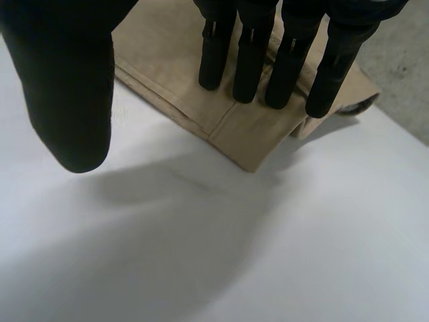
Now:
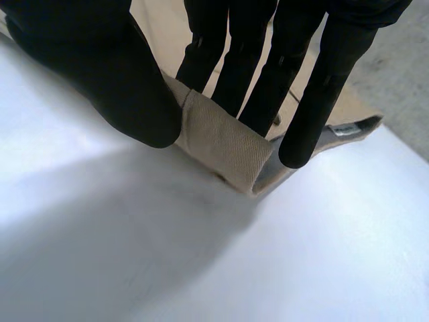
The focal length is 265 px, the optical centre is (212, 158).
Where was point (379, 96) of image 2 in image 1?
[404, 106]
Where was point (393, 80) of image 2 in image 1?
[419, 89]
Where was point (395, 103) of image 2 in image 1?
[422, 112]
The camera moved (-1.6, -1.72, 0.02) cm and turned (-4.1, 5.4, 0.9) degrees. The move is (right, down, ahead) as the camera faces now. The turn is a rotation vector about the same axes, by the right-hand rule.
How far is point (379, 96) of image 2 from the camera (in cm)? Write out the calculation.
Match in image 1: (404, 106)
Lens distortion: small
With the camera's turn undone = (404, 106) rotated by (4.1, -5.4, -0.9) degrees = (370, 87)
Parallax in x = 370 - 379 = -9 px, too small to triangulate
Depth ≈ 48.3 cm
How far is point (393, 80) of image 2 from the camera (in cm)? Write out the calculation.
Match in image 1: (419, 89)
Lens distortion: small
With the camera's turn undone = (419, 89) rotated by (4.1, -5.4, -0.9) degrees = (384, 71)
Parallax in x = 384 - 393 = -9 px, too small to triangulate
Depth ≈ 46.5 cm
